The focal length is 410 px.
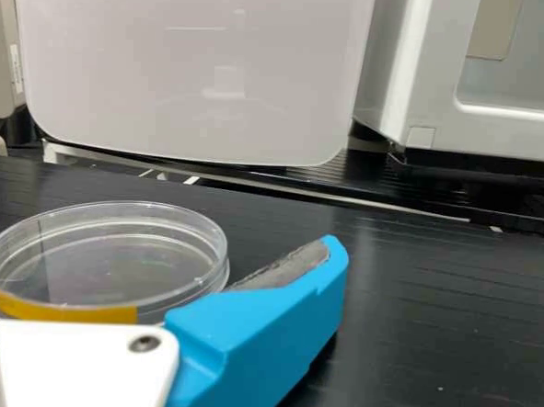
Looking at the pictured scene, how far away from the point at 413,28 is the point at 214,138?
17.8 cm

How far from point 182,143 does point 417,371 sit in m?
0.268

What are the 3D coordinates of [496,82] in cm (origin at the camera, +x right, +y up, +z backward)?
(32.4, 17.5, -60.0)

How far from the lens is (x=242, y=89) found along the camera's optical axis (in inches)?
13.33

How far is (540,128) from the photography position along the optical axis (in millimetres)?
310

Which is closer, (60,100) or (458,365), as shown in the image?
(458,365)

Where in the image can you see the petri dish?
(108, 260)

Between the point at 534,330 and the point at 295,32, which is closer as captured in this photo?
the point at 534,330

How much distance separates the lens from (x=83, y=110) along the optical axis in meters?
0.365

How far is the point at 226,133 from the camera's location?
1.161 feet

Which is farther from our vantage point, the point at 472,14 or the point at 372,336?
the point at 472,14

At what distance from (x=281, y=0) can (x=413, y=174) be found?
6.67 inches

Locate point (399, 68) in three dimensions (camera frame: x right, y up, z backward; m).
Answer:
(0.101, 0.107, -0.328)

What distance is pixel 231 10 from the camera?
31.8 cm

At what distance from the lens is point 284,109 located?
1.118 feet

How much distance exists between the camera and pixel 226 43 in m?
0.328

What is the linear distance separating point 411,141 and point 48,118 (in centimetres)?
31.1

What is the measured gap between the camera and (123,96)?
1.166 feet
